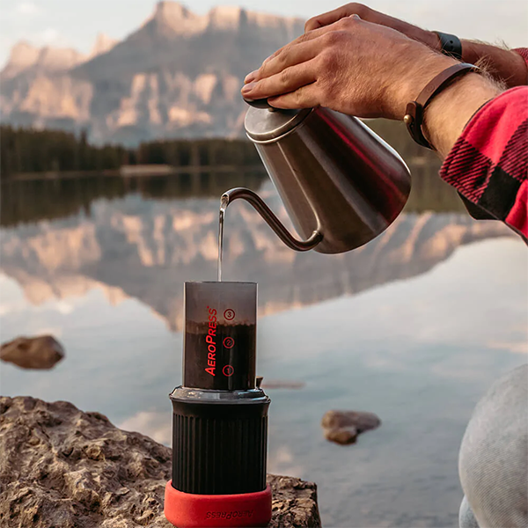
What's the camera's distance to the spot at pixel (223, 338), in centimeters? ~97.0cm
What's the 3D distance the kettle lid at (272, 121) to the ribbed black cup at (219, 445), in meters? ~0.301m
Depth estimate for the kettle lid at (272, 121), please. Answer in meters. ~1.044m
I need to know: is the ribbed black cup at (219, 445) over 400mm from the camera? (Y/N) Y
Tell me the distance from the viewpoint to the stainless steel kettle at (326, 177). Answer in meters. ~1.073m
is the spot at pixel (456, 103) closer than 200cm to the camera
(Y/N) Y
